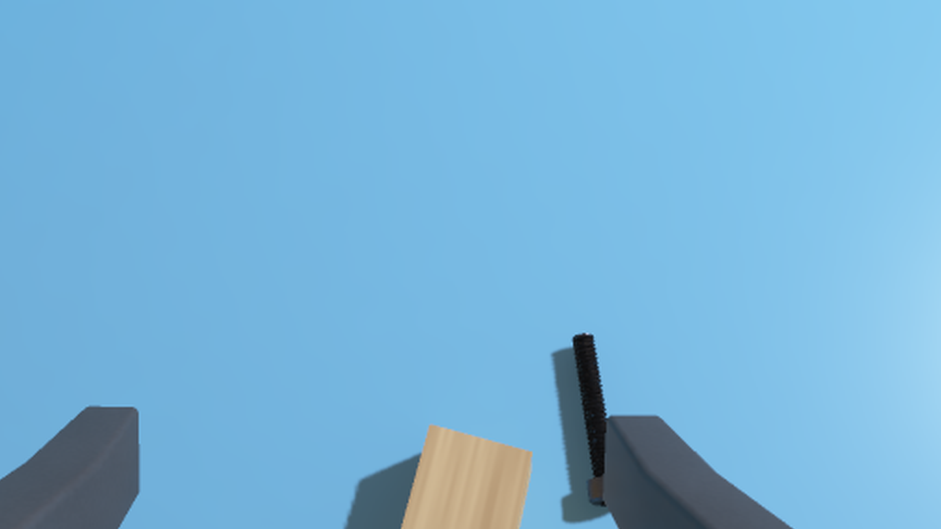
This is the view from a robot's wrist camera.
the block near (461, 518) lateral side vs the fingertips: right
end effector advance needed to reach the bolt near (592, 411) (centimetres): 7.2
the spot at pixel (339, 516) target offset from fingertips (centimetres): left by 0.9 / down by 4.9 / forward by 7.0
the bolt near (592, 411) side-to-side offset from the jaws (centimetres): right by 5.5
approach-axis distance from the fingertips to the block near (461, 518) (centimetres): 4.8
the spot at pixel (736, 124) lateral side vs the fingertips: right
